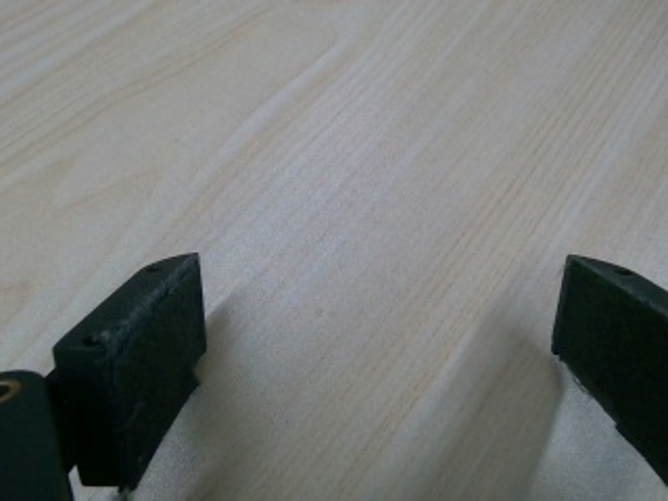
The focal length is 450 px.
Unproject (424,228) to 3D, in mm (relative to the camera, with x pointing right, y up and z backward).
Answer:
(24, 6, -119)

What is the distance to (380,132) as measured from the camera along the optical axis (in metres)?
0.132

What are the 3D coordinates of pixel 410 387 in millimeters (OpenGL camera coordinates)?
(17, -31, -102)

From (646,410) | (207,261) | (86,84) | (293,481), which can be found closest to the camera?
(646,410)

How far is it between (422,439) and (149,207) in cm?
8.9

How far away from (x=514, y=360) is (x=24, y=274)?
0.120 m

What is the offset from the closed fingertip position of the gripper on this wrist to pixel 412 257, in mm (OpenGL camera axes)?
(9, 6, -2)

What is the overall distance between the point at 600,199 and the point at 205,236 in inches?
4.24

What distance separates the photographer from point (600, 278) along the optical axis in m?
0.078

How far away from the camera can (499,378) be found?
103 mm

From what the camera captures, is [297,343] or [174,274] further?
[297,343]

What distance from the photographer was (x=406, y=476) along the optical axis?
9.4 centimetres

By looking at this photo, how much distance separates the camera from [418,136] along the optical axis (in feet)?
0.433

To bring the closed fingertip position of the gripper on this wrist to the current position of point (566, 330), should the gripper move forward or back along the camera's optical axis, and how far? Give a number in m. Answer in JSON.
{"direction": "back", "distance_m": 0.024}

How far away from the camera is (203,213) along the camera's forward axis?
120mm

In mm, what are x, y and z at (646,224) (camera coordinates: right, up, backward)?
(85, 7, -121)

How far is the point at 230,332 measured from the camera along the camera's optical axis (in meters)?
0.106

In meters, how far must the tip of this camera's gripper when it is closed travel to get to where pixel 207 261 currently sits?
0.043

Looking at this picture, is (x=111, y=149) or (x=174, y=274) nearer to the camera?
(x=174, y=274)

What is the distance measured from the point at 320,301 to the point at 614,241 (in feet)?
0.262

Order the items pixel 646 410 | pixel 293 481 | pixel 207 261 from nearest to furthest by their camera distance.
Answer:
pixel 646 410 < pixel 293 481 < pixel 207 261

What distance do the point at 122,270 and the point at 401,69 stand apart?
0.333 ft

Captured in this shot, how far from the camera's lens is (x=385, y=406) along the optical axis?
0.100 meters

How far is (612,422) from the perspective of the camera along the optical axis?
0.326ft

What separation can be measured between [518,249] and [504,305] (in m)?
0.017

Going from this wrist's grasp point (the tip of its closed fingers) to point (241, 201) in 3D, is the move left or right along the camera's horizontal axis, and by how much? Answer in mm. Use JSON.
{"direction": "left", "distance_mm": 36}

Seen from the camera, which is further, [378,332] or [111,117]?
[111,117]
